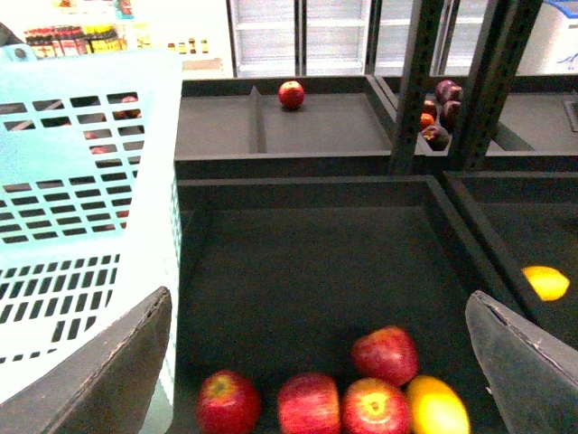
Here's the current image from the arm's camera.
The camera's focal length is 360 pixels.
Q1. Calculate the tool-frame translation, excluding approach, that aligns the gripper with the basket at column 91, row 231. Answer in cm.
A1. 22.5cm left; 13.6cm down

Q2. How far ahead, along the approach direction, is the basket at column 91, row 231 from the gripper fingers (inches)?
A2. 10.1in

